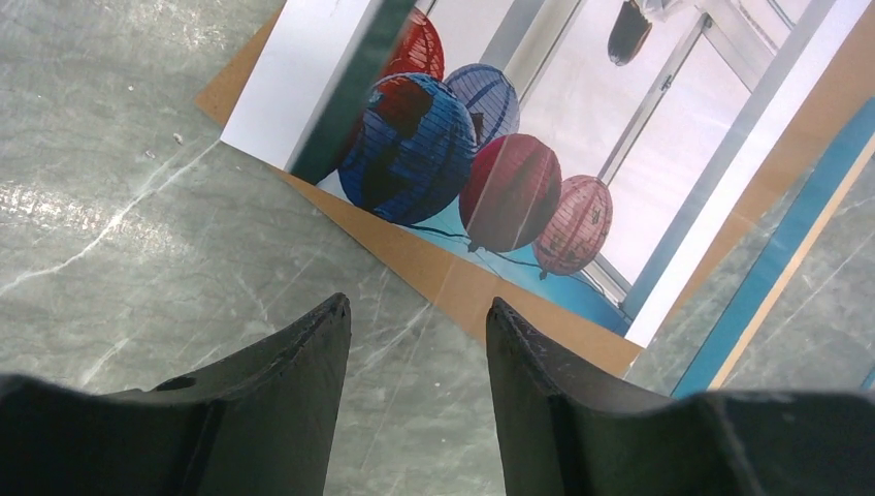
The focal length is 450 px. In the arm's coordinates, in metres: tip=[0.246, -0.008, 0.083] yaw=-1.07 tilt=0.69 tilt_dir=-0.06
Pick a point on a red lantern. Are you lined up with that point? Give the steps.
Red lantern: at (509, 198)
Spot straight below the gripper: (363, 244)
Error right in the image ≈ 0.078 m
Error up in the image ≈ 0.016 m
Image right, in the arm's axes = (cos(yaw), sin(yaw)) = (cos(-1.07), sin(-1.07)) = (0.480, -0.877)
Image up, in the arm's axes = (-sin(yaw), cos(yaw)) = (0.877, 0.480)
Move = error right · image right + error up · image up = 0.078 · (0.480, -0.877) + 0.016 · (0.877, 0.480) = (0.051, -0.061) m
Goal = tip + move = (0.246, -0.008) + (0.051, -0.061) = (0.297, -0.069) m
Distance to move = √(0.051² + (-0.061)²) = 0.080 m
Lined up (within 0.02 m)? 0.080 ≥ 0.02, so no
